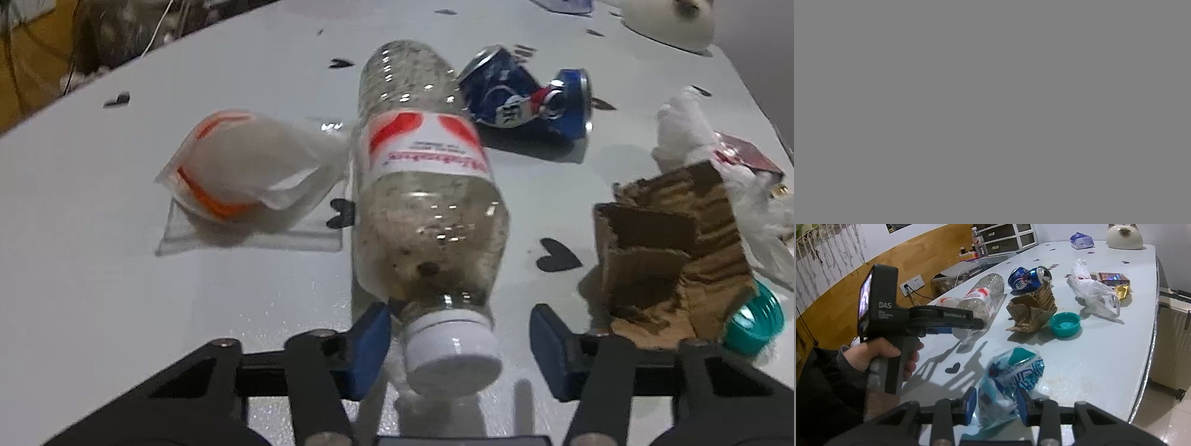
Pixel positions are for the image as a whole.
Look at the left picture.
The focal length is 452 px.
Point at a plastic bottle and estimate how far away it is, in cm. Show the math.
Pixel: (428, 185)
Endpoints: (355, 221), (510, 218)
Apparent span = √((510 - 355)² + (221 - 218)²) = 155 px
Actual span ≈ 6.1 cm
Depth = focal length · actual span / apparent span = 452 · 6.1 / 155 = 17.8 cm
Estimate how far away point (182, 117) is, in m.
0.29
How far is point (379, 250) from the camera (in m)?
0.16
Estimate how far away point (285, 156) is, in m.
0.21
